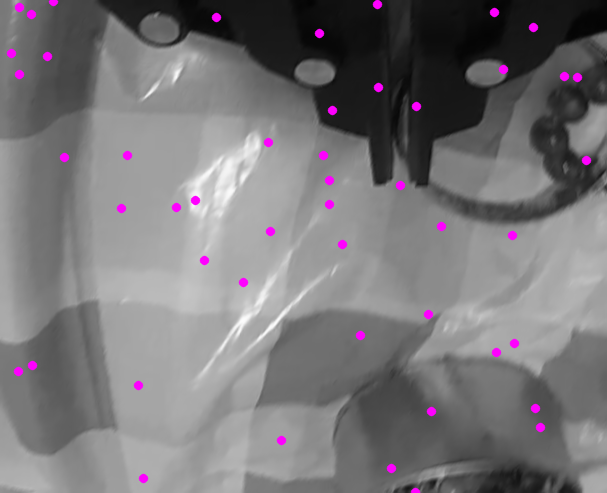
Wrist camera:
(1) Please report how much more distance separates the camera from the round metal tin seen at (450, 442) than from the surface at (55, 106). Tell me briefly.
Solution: Close to 4.5 cm.
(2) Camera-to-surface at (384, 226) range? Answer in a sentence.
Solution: It's 13.2 cm away.
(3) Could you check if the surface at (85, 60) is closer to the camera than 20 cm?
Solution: yes
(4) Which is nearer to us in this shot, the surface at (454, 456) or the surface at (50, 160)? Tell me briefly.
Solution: Should be the surface at (50, 160).
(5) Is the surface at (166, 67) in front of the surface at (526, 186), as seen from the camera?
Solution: yes
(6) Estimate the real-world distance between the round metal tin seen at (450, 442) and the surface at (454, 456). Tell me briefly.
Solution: ~0.6 cm
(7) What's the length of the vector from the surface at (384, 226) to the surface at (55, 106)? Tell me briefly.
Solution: Straight line: 8.9 cm.
